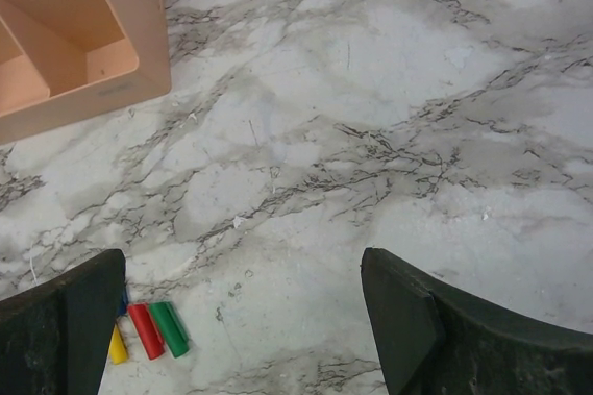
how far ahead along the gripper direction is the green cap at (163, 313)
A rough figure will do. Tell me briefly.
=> 2 inches along the approach axis.
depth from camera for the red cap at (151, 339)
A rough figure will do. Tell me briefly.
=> Maybe 11 inches.
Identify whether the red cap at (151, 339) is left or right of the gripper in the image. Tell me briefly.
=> Left, judging by the image.
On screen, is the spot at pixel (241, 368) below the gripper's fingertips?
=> Yes.
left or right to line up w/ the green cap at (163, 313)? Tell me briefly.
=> My answer: left.
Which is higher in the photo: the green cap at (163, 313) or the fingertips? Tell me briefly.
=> In the photo, the fingertips appear higher than the green cap at (163, 313).
